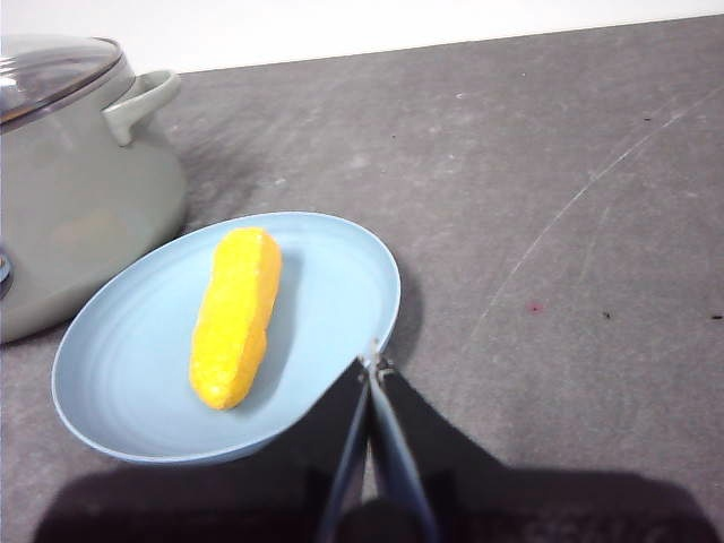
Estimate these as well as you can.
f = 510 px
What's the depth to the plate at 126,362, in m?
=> approximately 0.304 m
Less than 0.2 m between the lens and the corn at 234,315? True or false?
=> false
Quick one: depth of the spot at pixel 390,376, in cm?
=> approximately 11.6 cm
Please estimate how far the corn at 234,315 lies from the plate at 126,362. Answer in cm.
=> approximately 8.4 cm
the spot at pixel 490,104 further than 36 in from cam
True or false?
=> false
